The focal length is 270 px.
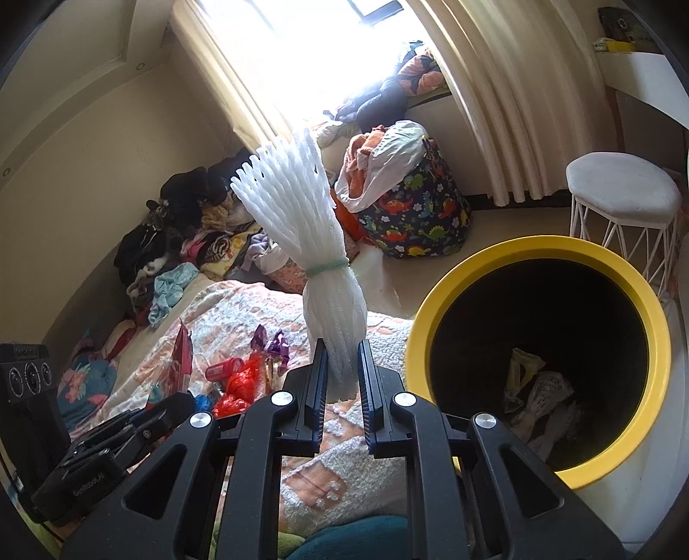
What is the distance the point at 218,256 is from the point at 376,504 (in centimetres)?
171.7

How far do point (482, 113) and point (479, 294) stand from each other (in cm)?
92.3

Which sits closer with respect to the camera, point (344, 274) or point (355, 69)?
point (344, 274)

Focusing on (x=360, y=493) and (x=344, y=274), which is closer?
(x=344, y=274)

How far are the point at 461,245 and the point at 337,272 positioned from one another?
1.166 metres

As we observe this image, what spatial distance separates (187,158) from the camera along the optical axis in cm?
207.1

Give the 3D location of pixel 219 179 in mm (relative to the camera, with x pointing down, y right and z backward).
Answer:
(-712, -855, -1591)

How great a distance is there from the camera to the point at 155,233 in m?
1.507

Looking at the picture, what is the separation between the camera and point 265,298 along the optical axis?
0.560 meters

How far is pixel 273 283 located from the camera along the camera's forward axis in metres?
1.617

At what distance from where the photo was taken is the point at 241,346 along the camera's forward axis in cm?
44.3

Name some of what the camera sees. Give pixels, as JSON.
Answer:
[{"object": "white foam fruit net", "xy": [319, 259]}]

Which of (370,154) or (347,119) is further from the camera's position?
(347,119)

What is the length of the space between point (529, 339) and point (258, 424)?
1.301 ft

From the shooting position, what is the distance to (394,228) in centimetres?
114.8

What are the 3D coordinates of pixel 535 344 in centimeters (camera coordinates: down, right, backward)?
(9.5, 29.3, -31.6)

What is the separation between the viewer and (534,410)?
27.8 cm

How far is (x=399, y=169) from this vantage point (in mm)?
942
